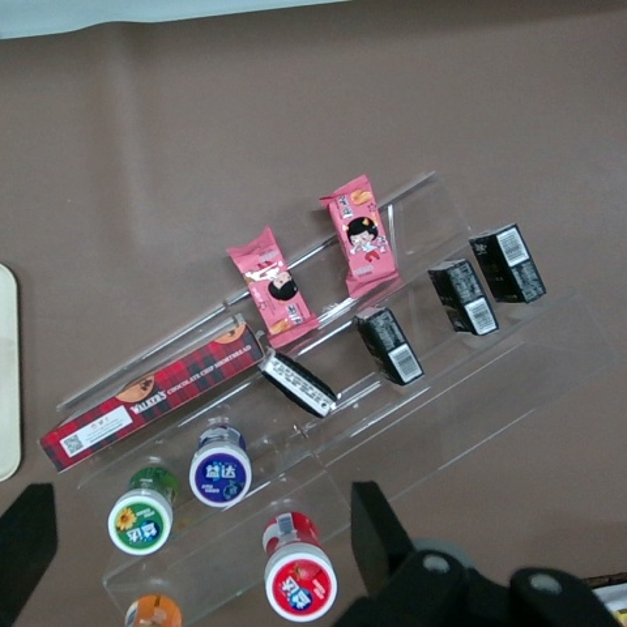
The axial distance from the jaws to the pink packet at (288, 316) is 39.5 centimetres.
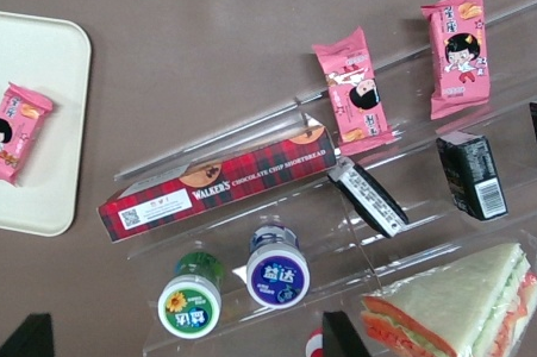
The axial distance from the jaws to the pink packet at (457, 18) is 32.0 centimetres.
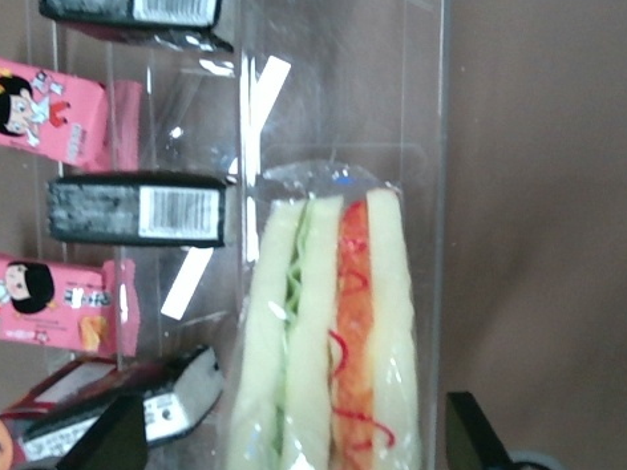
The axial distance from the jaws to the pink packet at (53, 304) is 13.9 centimetres.
